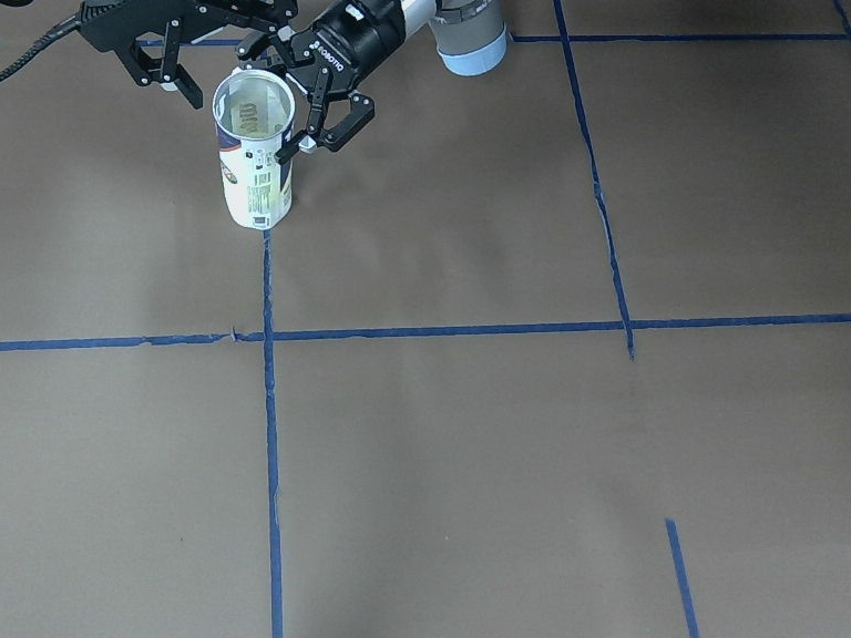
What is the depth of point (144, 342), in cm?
82.5
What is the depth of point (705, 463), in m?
0.80
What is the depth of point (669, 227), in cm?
91.6
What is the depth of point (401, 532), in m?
0.76
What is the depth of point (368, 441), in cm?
79.2
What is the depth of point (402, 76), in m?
0.98
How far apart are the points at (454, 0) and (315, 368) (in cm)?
40.7
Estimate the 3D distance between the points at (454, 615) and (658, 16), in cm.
81.3
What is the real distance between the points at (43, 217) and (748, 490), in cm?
81.5
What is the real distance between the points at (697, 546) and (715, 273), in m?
0.31
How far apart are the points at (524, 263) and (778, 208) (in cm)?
32.8
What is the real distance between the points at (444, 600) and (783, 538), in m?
0.35
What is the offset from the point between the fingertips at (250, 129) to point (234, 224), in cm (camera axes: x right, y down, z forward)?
-3.2, 8.8, 14.1
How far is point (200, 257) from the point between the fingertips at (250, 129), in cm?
19.3
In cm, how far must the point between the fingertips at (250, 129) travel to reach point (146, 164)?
22.5
